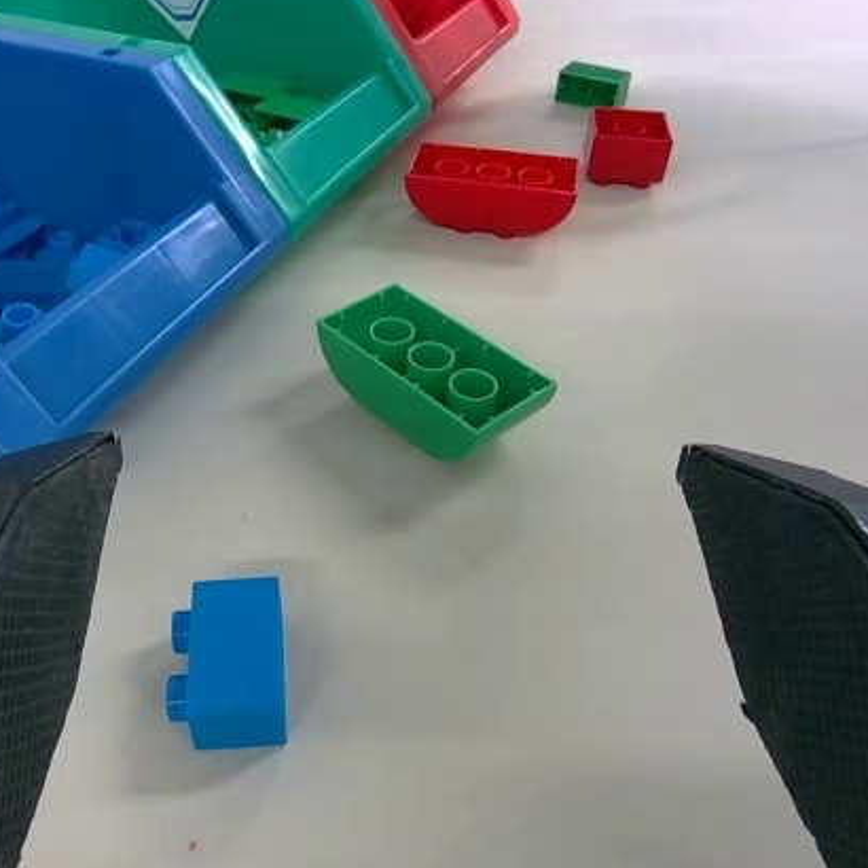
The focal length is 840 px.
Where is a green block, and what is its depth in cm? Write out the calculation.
Pixel: (447, 388)
Edge pixels: (394, 426), (458, 323)
Apparent span = √((458 − 394)² + (426 − 323)²) = 121 px
Actual span ≈ 3.3 cm
Depth = focal length × actual span / apparent span = 840 × 3.3 / 121 = 22.9 cm
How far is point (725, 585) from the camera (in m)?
0.092
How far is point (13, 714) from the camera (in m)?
0.070
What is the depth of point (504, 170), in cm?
31.4
